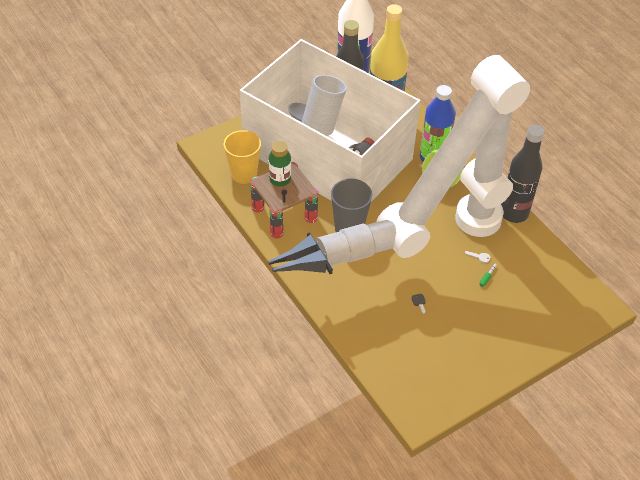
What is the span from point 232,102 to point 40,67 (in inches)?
27.53

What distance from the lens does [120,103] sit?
11.007 ft

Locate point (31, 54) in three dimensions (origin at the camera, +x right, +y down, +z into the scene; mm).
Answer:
(-1021, -657, 3502)

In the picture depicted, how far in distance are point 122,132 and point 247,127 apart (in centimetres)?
133.5

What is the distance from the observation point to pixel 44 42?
354.4 cm

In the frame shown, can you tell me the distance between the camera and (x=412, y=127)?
200.1cm

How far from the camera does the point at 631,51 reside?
3.58m

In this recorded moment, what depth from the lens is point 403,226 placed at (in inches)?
69.98

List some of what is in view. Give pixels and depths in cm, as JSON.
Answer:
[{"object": "cup", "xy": [242, 155], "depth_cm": 205.2}]

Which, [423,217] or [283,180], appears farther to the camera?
[283,180]

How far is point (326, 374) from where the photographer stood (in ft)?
8.87

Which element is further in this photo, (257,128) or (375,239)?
(257,128)

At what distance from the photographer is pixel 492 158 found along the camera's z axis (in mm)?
1808

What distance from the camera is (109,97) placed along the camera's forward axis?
3.37 m

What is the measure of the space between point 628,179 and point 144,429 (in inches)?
67.44

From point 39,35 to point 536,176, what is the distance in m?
2.29

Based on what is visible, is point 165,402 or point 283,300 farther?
point 283,300

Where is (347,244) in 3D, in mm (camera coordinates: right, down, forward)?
(49, 8, 1749)
